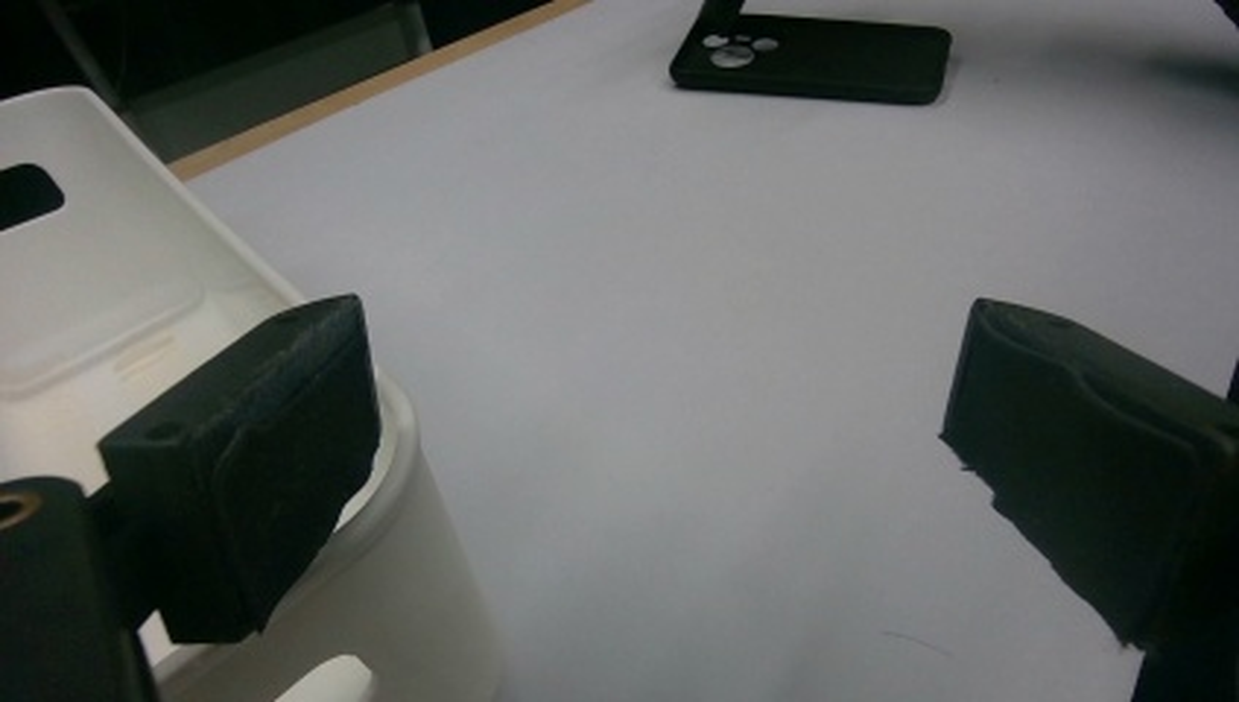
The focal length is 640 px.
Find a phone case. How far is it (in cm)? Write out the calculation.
Location: (816, 57)
Endpoints: (680, 48), (943, 67)
Apparent span = sqrt((943 - 680)^2 + (67 - 48)^2) = 264 px
Physical span ≈ 16.8 cm
Distance = focal length * physical span / apparent span = 640 * 16.8 / 264 = 40.7 cm
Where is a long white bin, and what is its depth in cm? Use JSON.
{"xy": [132, 293], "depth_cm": 28.3}
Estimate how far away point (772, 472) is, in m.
0.199
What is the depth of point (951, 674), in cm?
15.2
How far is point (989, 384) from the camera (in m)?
0.081
